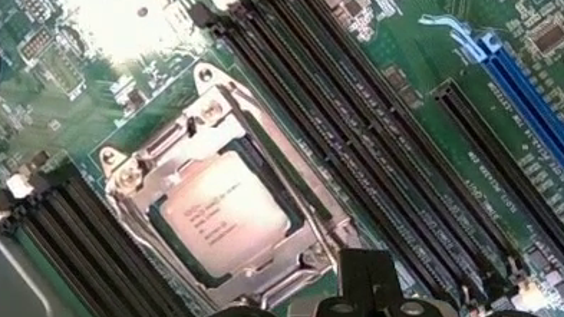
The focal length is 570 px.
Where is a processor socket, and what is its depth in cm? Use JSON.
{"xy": [220, 197], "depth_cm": 21.8}
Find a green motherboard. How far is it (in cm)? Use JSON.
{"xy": [101, 55], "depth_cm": 22.6}
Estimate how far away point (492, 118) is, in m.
0.20
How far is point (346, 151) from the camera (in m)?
0.21
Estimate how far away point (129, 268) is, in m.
0.24
